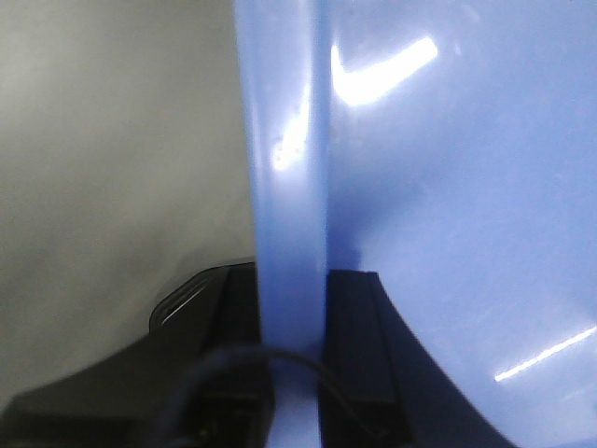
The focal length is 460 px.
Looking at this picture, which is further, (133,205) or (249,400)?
(133,205)

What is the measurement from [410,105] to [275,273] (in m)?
0.061

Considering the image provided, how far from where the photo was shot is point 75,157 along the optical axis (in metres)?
0.903

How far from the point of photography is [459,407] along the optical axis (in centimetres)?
6.7

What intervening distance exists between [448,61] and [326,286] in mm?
64

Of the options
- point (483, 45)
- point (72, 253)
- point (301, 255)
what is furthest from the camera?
point (72, 253)

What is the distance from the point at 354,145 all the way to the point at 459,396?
0.069m

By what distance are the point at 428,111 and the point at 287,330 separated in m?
0.069

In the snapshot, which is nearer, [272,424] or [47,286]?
[272,424]

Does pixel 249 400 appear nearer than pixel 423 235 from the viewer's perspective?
Yes

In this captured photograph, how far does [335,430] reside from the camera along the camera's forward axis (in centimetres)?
7.4

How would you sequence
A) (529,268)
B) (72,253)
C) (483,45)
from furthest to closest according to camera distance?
(72,253), (529,268), (483,45)

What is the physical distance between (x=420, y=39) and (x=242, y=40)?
54 mm

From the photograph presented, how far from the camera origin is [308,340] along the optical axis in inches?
3.39

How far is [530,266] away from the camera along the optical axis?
14.4 cm

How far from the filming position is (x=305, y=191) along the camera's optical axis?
3.29 inches

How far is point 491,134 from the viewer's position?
124 mm

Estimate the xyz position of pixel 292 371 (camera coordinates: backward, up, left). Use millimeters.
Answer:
(-89, -32, -1)

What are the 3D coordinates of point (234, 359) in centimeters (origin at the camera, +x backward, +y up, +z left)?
(-7.9, -2.7, 0.9)

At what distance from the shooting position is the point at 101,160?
2.977 feet

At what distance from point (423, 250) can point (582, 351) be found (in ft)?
0.246

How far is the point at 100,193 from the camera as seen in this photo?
911mm

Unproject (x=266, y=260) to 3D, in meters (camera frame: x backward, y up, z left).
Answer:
(-0.086, -0.011, 0.004)
